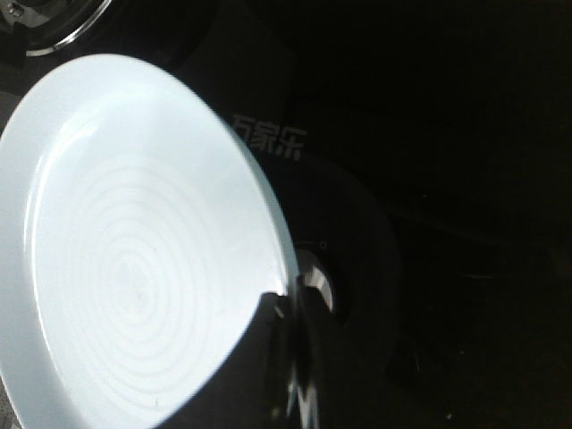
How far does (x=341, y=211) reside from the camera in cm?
19.4

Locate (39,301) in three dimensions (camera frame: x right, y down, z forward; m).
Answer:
(-0.114, 0.046, 0.209)

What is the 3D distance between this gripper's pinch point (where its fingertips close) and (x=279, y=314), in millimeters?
20

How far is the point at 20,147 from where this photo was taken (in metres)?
0.18

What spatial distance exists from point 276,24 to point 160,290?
0.14 meters

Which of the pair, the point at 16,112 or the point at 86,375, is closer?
the point at 16,112

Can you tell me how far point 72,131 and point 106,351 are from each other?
9.1 centimetres

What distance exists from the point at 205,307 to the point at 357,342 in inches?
2.83

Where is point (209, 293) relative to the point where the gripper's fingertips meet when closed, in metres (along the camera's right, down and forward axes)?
(-0.028, -0.002, 0.031)

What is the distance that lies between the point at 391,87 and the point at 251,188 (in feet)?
0.31

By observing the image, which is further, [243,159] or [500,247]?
[500,247]

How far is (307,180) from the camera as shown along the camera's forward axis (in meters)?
0.20

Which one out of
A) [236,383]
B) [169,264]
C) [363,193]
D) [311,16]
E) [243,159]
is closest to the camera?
[236,383]

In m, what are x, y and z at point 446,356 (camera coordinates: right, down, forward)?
(0.062, 0.058, 0.170)

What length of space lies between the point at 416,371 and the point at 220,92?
0.16 m

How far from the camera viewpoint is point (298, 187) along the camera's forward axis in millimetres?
206

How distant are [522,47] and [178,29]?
17.5cm

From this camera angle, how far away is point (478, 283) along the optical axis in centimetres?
16.8

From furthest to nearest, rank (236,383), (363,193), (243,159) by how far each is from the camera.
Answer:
(363,193)
(243,159)
(236,383)

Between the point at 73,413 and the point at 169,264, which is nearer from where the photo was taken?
the point at 169,264

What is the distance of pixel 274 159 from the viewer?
0.701ft

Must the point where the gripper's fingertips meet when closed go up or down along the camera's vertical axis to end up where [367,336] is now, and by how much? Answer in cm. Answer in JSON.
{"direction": "down", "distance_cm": 2.3}

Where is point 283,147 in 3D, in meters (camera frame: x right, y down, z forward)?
(0.000, -0.028, 0.212)

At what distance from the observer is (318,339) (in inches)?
3.41

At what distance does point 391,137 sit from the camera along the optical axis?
7.48 inches

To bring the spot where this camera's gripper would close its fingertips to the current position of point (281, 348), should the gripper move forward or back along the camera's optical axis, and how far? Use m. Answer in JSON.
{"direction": "back", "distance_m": 0.032}

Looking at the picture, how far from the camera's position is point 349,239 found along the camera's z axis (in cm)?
19.2
